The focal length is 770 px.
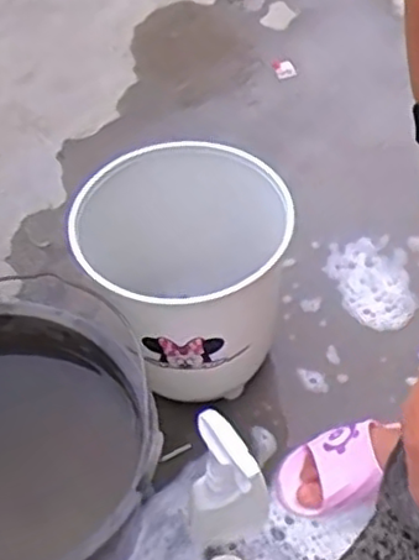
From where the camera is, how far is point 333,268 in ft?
3.707

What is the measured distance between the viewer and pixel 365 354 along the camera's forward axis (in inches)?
40.28

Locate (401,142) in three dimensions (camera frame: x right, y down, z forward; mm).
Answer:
(322, -231, 1282)

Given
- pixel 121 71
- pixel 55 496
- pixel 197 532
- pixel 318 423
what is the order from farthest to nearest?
pixel 121 71
pixel 55 496
pixel 318 423
pixel 197 532

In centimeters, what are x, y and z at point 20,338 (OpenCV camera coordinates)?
(-20.1, 6.2, 83.9)

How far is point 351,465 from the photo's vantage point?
2.880ft

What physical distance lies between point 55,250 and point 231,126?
38.2cm

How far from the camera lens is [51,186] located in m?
1.255

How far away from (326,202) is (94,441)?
51.4cm

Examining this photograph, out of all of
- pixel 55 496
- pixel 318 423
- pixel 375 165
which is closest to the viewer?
pixel 318 423

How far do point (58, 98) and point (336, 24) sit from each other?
547 millimetres

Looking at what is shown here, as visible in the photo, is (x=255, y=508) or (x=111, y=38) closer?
(x=255, y=508)

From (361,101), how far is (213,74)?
0.880 ft

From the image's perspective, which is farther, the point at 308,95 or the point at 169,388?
the point at 308,95

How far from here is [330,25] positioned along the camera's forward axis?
58.36 inches

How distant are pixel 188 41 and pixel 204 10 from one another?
0.343 ft

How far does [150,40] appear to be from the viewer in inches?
58.04

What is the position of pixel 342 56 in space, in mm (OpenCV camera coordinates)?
(248, -415, 1428)

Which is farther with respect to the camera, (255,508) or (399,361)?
(399,361)

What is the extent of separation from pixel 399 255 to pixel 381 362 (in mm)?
192

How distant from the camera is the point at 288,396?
992 millimetres

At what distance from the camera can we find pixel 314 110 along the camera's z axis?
4.455 feet

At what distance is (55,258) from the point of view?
1151mm
